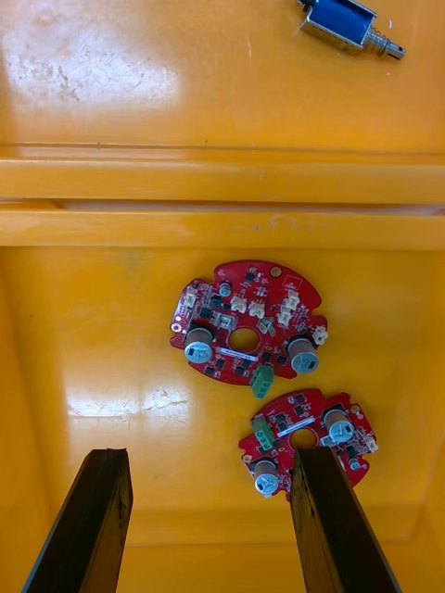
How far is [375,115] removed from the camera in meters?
0.191

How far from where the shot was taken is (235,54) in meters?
0.180

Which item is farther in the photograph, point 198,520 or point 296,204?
point 198,520

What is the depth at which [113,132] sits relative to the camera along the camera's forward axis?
191 millimetres

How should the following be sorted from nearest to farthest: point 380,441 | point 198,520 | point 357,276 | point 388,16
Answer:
point 388,16 → point 357,276 → point 380,441 → point 198,520

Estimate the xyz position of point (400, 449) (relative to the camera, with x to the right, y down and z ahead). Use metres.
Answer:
(0.141, 0.122, 0.272)

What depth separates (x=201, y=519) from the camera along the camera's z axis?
0.958ft

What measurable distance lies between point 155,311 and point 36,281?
0.239 ft

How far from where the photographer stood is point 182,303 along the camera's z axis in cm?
21.4

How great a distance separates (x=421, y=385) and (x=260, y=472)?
0.415ft

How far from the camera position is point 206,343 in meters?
0.209

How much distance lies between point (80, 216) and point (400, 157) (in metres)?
0.169

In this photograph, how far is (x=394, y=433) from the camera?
266mm

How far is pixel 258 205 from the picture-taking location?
0.144m

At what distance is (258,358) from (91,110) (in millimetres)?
171

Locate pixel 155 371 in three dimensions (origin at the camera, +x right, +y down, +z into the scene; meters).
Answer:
(-0.039, 0.055, 0.241)

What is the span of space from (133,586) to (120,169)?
31.9 centimetres

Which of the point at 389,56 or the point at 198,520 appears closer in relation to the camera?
the point at 389,56

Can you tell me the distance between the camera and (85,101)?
0.185 metres

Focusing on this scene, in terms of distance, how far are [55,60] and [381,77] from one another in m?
0.165

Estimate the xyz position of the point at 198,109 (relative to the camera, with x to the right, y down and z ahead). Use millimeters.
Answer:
(-8, -92, 188)

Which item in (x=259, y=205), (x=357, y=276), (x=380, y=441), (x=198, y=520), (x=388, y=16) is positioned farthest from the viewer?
(x=198, y=520)

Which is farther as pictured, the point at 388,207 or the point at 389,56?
the point at 389,56
